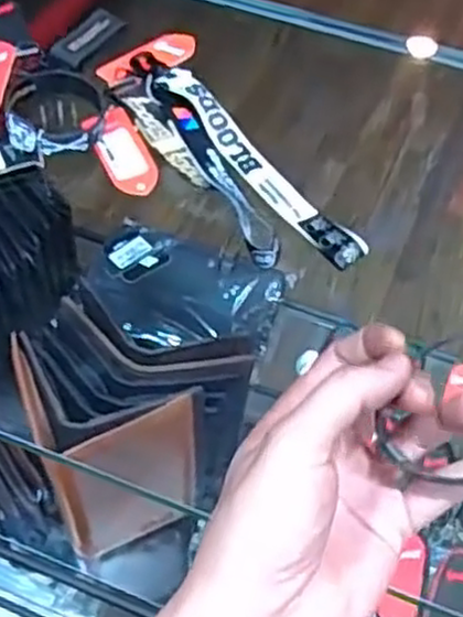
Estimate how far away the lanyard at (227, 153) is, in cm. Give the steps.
Opposite edges: (131, 63), (343, 270)
Real size: about 18.3 cm
Size in the image = sqrt((343 - 131)^2 + (270 - 63)^2) = 296 px
Focal length: about 820 px
Depth = focal length * real size / size in the image = 820 * 18.3 / 296 = 50.7 cm
